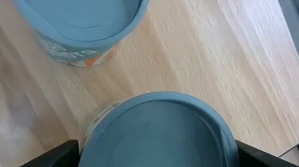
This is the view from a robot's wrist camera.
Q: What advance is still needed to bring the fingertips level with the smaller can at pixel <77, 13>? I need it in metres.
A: 0.020 metres
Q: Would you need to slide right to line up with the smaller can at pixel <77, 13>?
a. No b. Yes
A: a. No
